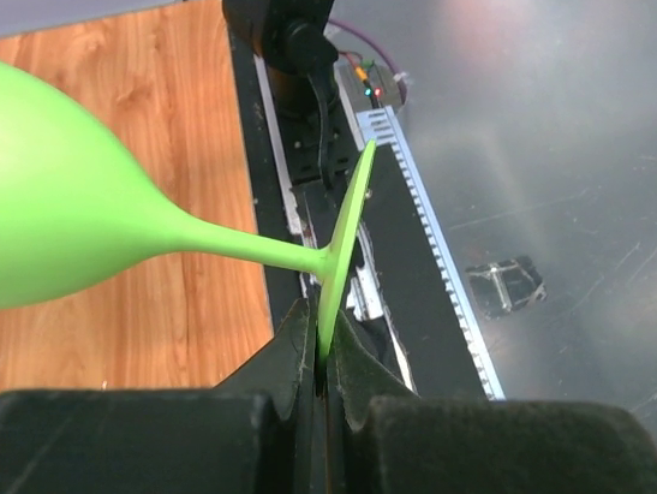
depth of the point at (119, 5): 64.6 cm
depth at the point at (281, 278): 40.6 cm
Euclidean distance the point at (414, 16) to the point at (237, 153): 27.7 cm
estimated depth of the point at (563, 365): 34.8 cm
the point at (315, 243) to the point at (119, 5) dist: 49.0 cm
